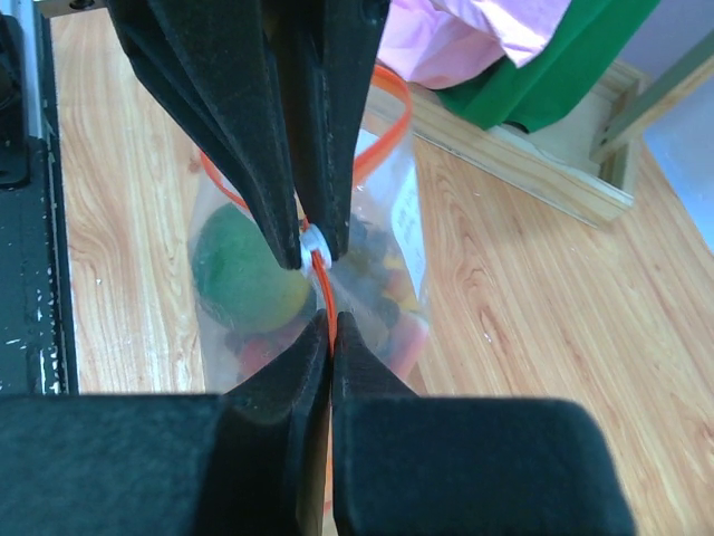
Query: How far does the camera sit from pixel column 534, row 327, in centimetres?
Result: 43.6 centimetres.
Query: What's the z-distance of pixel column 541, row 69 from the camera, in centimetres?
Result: 35.6 centimetres.
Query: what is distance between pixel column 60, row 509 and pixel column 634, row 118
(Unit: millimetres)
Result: 594 millimetres.
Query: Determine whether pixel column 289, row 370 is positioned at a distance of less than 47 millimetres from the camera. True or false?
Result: False.
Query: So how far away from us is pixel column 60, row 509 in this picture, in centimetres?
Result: 2.9 centimetres.
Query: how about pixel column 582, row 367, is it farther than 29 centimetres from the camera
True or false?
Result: True.
